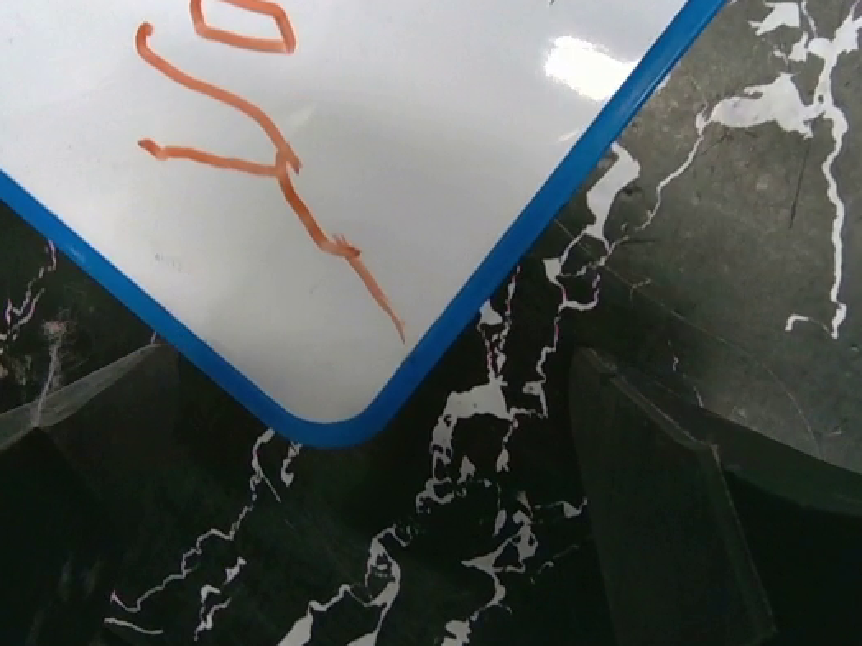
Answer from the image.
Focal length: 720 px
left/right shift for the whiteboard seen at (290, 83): left by 0.017 meters
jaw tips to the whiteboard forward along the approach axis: 0.051 meters
